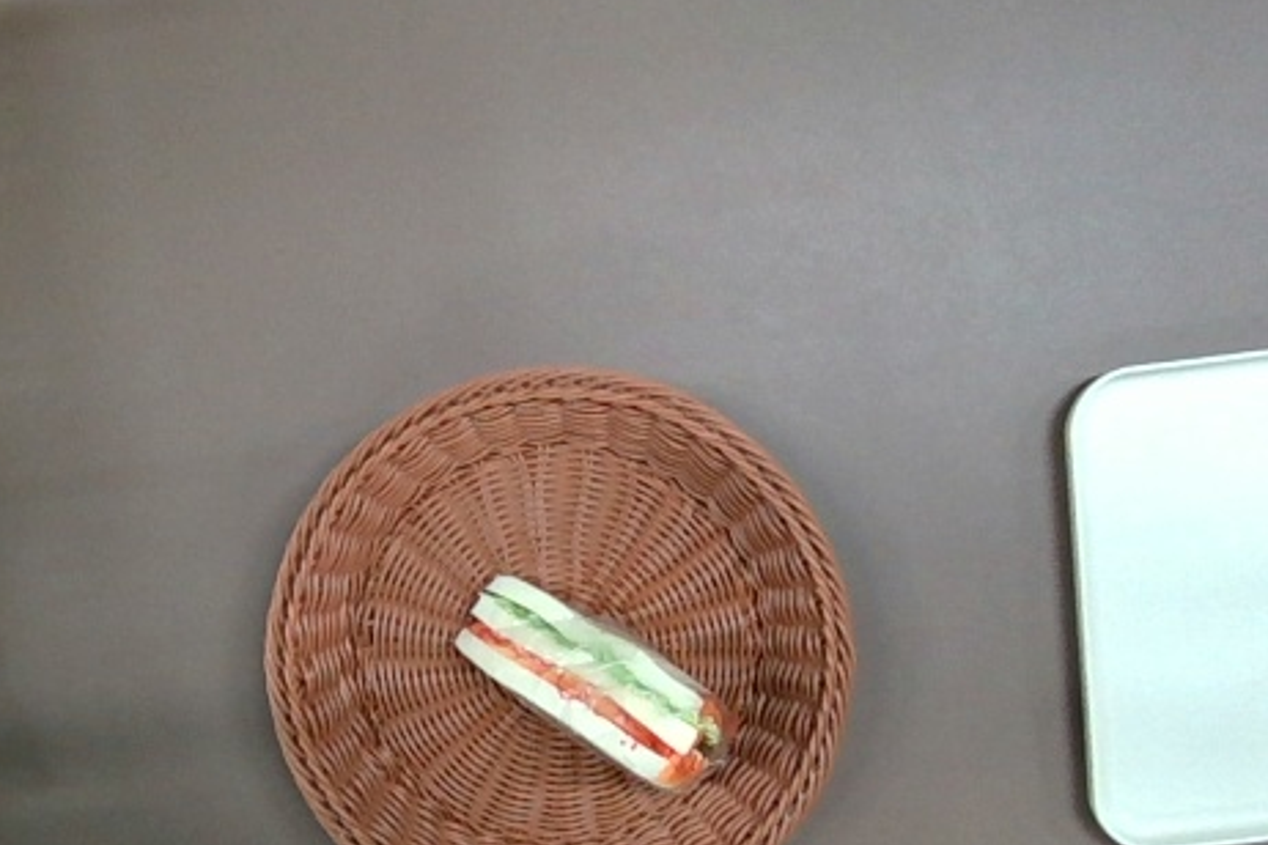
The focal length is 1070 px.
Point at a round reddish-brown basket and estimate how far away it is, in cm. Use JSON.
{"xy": [388, 786], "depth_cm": 57.4}
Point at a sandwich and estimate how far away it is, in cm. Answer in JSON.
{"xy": [594, 681], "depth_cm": 48.9}
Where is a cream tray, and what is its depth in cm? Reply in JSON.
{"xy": [1228, 593], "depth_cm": 56.8}
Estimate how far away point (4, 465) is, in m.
0.59
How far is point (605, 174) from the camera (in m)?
0.56
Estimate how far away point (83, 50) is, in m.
0.56
